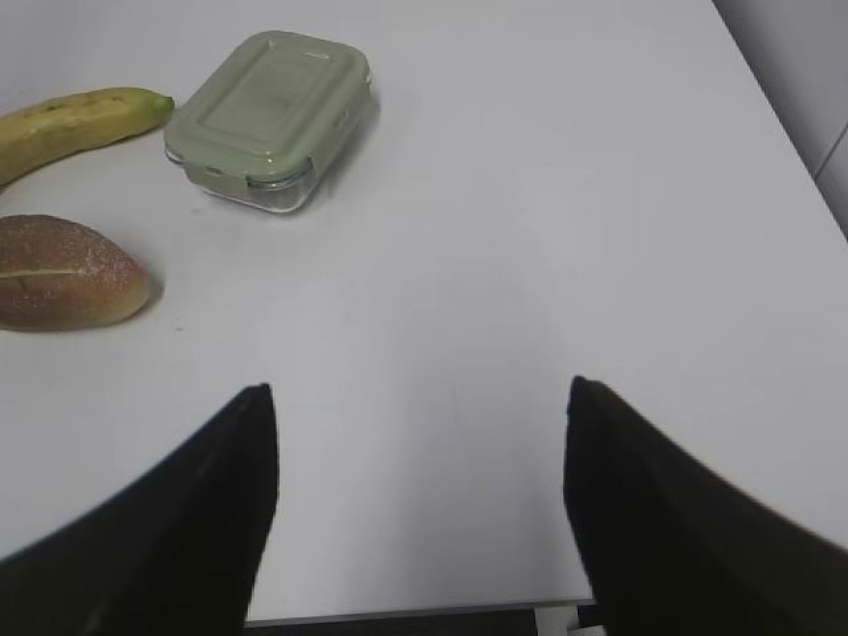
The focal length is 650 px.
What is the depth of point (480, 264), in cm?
42.2
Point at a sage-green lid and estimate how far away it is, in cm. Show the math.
Location: (269, 113)
Edge pixels: (194, 94), (349, 120)
Size in pixels = √((349 − 194)² + (120 − 94)²) = 157 px
Actual size ≈ 10.5 cm
Depth = focal length × actual size ÷ size in pixels = 650 × 10.5 ÷ 157 = 43.5 cm
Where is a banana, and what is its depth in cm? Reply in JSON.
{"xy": [54, 129], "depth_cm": 46.8}
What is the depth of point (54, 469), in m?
0.352
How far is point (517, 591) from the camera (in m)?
0.310
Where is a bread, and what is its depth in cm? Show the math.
Location: (66, 278)
Edge pixels: (74, 223), (74, 327)
Size in pixels = 327 − 223 = 104 px
Actual size ≈ 6.0 cm
Depth = focal length × actual size ÷ size in pixels = 650 × 6.0 ÷ 104 = 37.5 cm
